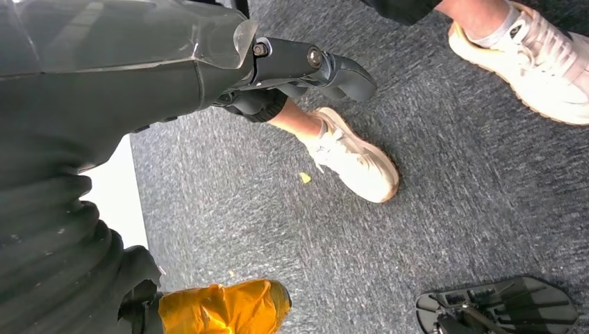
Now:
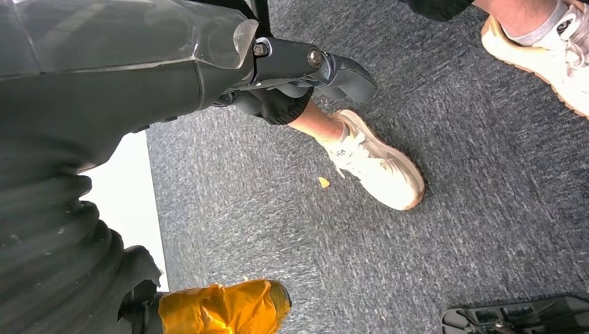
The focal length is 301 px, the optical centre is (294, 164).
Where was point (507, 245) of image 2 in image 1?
[473, 232]
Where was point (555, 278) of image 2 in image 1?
[514, 261]
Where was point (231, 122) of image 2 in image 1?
[214, 120]
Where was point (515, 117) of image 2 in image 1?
[480, 113]
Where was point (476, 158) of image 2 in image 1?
[445, 152]
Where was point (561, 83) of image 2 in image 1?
[517, 82]
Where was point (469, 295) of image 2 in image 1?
[440, 280]
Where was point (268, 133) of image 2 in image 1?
[251, 131]
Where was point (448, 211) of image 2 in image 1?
[421, 202]
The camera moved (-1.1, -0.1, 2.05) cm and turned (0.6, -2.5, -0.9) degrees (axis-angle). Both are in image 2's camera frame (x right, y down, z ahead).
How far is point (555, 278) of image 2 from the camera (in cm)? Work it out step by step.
In image 1: (514, 261)
Lens distortion: small
With the camera's turn undone = (514, 261) rotated by (-0.6, 2.5, 0.9) degrees = (534, 272)
Shift in x = 534 - 555 = -21 px
Pixels from centre = 534 - 294 = 240 px
Depth = (focal length * move right - pixels from centre * move ahead) / shift = (301 * (-1.1) - 240 * 2.05) / (-21) = (-331.1 - 492) / (-21) = -823.1 / (-21) = 39.2 cm
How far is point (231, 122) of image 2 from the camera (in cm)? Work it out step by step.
In image 1: (214, 120)
Lens distortion: small
With the camera's turn undone = (214, 120) rotated by (-0.6, 2.5, 0.9) degrees = (229, 123)
Shift in x = 229 - 231 = -2 px, too small to triangulate
Depth: about 86.4 cm
